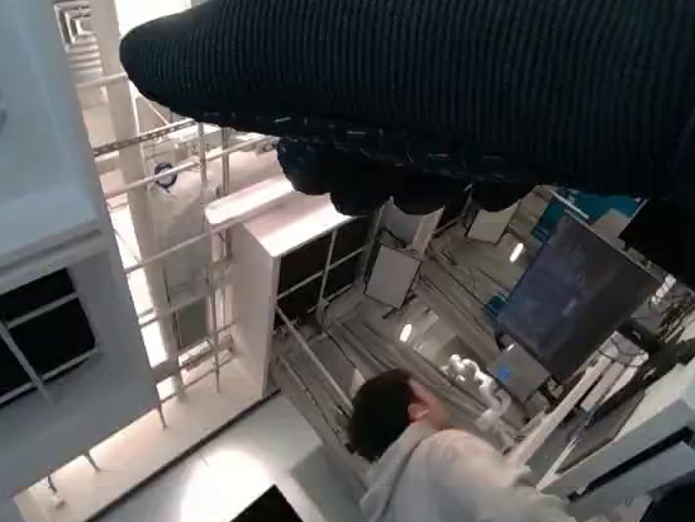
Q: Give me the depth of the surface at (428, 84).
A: 6.2cm
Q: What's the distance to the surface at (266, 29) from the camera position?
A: 7.0cm
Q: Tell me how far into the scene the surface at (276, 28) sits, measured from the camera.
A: 6.9cm
